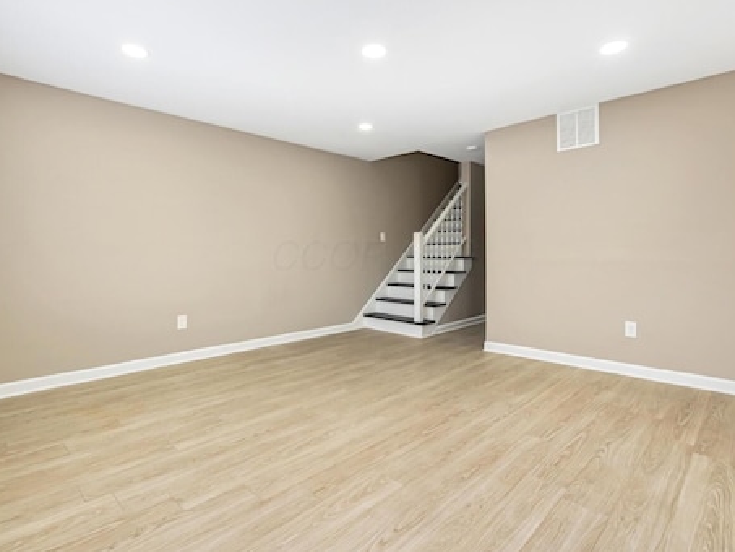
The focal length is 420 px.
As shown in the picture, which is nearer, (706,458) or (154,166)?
(706,458)

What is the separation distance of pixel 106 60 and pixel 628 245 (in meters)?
4.10

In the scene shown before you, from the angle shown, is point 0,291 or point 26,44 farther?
point 0,291

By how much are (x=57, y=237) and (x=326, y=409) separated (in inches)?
97.0

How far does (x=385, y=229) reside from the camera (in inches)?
237

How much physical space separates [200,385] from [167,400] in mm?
343

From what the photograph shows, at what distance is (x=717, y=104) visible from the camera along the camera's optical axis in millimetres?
2953

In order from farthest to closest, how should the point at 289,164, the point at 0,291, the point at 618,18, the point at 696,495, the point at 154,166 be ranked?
the point at 289,164, the point at 154,166, the point at 0,291, the point at 618,18, the point at 696,495

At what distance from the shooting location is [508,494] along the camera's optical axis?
1.85 meters

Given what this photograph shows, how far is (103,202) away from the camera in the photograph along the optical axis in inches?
138

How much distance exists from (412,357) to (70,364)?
288cm

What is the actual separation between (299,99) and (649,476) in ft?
11.0

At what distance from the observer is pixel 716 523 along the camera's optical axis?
163 cm

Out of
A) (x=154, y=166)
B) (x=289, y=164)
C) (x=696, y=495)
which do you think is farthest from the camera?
(x=289, y=164)

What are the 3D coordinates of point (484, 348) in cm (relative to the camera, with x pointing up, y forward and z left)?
(-74, 447, -123)

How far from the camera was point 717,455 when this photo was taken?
2157 mm

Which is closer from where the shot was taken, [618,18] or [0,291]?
[618,18]

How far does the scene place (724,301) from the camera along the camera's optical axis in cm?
302

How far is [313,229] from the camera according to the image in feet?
16.8

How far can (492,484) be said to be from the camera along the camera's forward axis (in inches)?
76.0

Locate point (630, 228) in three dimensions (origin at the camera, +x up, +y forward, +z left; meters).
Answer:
(0.40, 3.42, -2.16)

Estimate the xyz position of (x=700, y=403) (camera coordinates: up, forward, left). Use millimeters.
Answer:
(-849, 2862, -2243)

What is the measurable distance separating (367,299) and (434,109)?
2.86 meters
